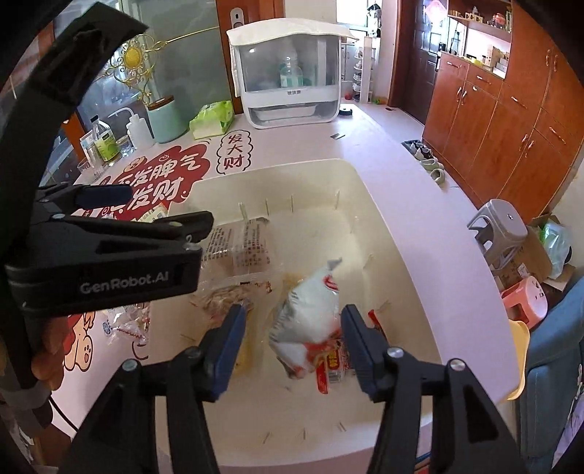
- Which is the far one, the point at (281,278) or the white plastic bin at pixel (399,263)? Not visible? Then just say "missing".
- The point at (281,278).
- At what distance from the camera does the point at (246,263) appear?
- 22.8 cm.
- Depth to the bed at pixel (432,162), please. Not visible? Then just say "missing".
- missing
